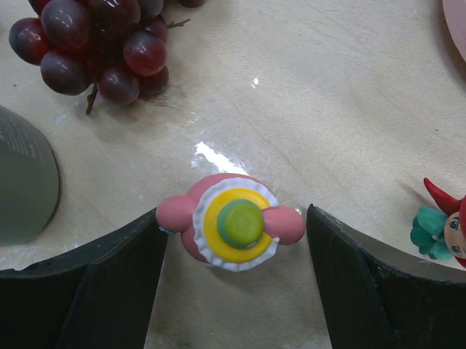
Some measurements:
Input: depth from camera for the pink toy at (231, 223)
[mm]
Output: 94 mm
